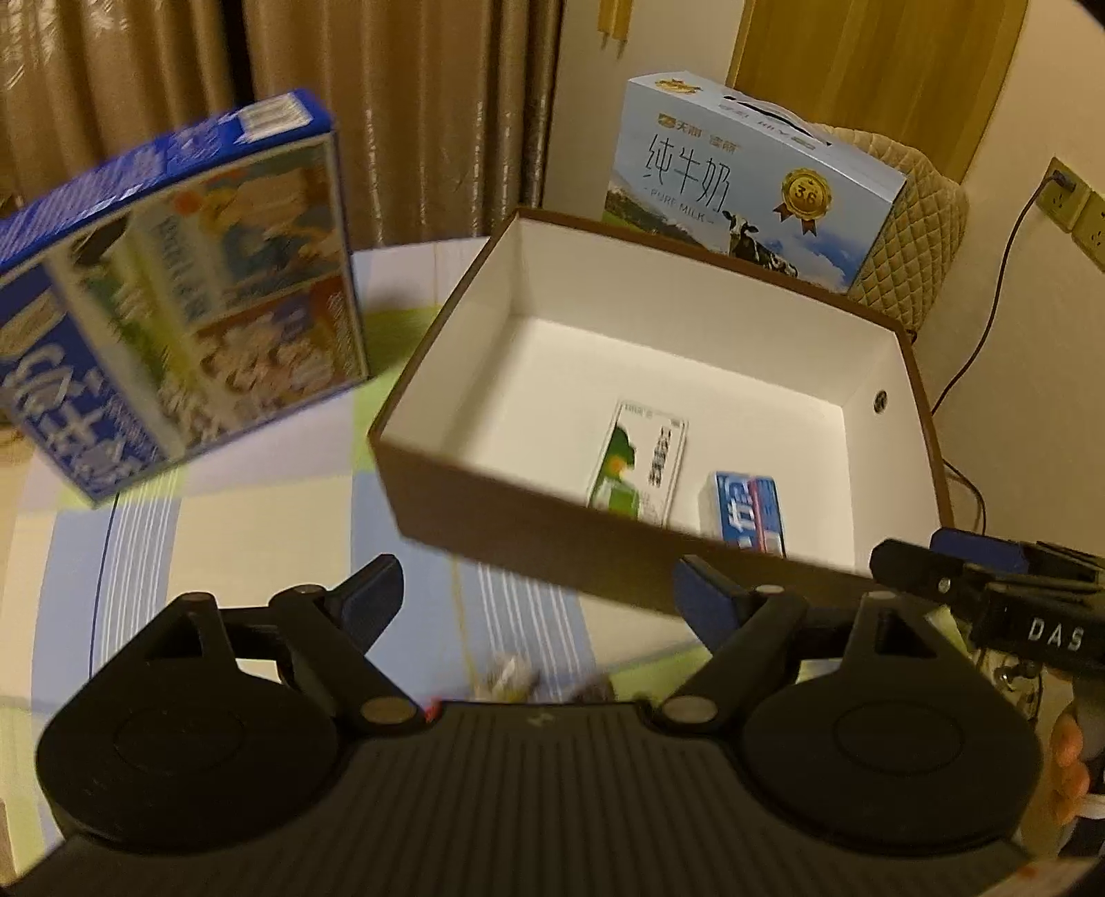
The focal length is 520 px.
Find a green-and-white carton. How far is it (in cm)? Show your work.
Location: (639, 466)
Endpoints: (601, 452), (679, 473)
Size in the image = √((679 - 601)² + (473 - 452)²) = 81 px
Real size ≈ 5.6 cm
Distance = focal length × real size / size in the image = 520 × 5.6 / 81 = 36.0 cm
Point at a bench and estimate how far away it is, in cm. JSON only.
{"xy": [242, 539], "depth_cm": 31.5}
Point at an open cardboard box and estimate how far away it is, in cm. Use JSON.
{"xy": [891, 387], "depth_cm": 35.0}
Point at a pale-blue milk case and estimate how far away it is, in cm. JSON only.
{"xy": [746, 180], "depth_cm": 39.1}
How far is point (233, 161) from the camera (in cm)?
20.7
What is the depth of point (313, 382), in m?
0.367
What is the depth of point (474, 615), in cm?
30.8
